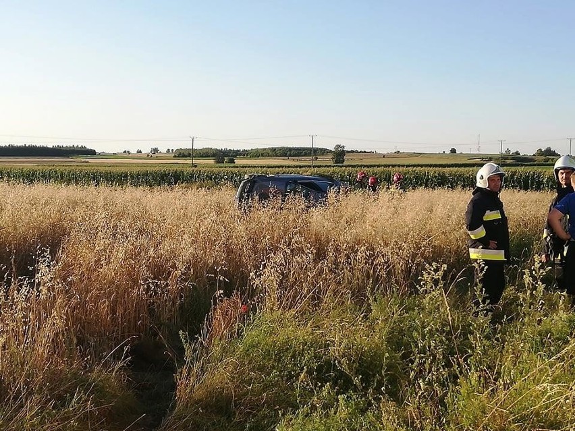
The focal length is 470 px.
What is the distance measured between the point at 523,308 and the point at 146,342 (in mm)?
3581

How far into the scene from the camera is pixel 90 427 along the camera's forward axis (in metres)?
3.06

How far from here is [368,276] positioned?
18.4ft

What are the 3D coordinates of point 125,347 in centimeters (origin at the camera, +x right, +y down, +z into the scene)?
(-137, 112, 398)

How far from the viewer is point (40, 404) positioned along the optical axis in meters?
2.94

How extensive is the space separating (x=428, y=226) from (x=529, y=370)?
4561 mm

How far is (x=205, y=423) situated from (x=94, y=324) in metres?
1.65

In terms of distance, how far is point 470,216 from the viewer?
5.32m

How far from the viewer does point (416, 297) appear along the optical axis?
4.97 m

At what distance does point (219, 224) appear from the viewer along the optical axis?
7.25 metres

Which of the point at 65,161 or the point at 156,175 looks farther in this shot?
the point at 65,161

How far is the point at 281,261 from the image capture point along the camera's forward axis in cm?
529

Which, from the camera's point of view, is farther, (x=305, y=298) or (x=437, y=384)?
(x=305, y=298)

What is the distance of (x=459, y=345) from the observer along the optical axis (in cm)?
399

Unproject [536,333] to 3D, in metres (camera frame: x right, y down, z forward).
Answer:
(2.06, 0.98, 3.90)

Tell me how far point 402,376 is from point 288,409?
36.4 inches

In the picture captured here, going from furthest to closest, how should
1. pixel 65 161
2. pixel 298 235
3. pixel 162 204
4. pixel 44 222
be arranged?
1. pixel 65 161
2. pixel 162 204
3. pixel 44 222
4. pixel 298 235

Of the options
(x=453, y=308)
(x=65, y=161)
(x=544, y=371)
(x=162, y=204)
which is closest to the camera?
(x=544, y=371)

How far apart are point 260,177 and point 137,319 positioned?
7267 mm

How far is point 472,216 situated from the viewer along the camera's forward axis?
17.3 feet

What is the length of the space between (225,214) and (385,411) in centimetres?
572

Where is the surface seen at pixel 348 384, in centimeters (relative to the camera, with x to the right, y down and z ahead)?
(48, 134, 372)

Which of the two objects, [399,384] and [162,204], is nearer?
[399,384]
